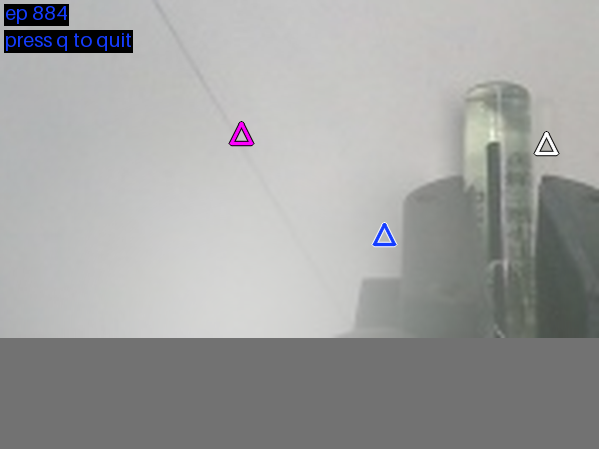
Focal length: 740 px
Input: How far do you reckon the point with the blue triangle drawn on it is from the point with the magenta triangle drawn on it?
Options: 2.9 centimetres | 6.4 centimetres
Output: 2.9 centimetres
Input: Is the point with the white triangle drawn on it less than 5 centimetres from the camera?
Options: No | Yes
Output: No
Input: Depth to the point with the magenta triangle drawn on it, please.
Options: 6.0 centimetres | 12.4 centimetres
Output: 12.4 centimetres
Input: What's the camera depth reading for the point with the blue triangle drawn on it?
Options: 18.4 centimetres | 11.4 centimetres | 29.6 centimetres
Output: 11.4 centimetres
